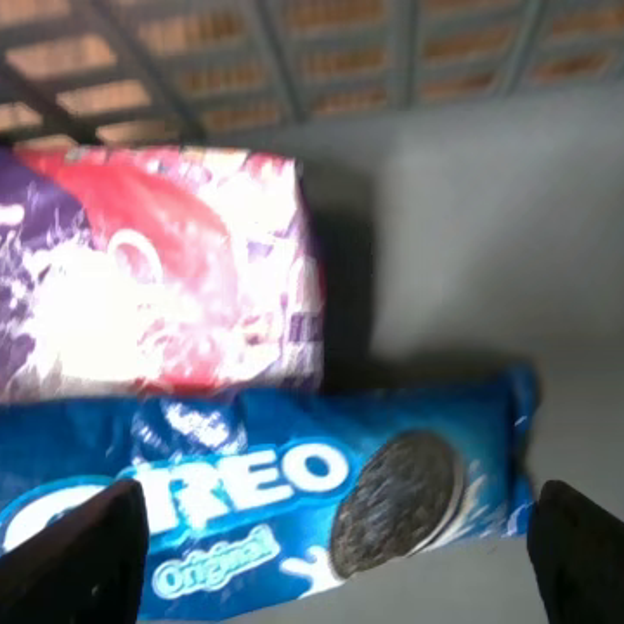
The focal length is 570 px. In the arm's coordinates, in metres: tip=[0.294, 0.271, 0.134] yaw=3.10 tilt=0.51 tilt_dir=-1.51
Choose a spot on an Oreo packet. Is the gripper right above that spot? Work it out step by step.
Oreo packet: pixel (305, 486)
Where the gripper would land: (342, 448)
Gap right in the picture ≈ -0.010 m
Gap up in the picture ≈ -0.010 m
Picture right, in the arm's axes = (cos(yaw), sin(yaw)) = (cos(3.10), sin(3.10)) = (-0.999, 0.042)
Picture up, in the arm's axes = (-sin(yaw), cos(yaw)) = (-0.042, -0.999)
Move = gap right * picture right + gap up * picture up = -0.010 * (-0.999, 0.042) + (-0.010) * (-0.042, -0.999) = (0.010, 0.010) m
Goal = tip + move = (0.294, 0.271) + (0.010, 0.010) = (0.304, 0.281) m
Length of the move = sqrt(0.010^2 + 0.010^2) = 0.014 m
Lined up (within 0.02 m)? 0.014 < 0.02, so yes
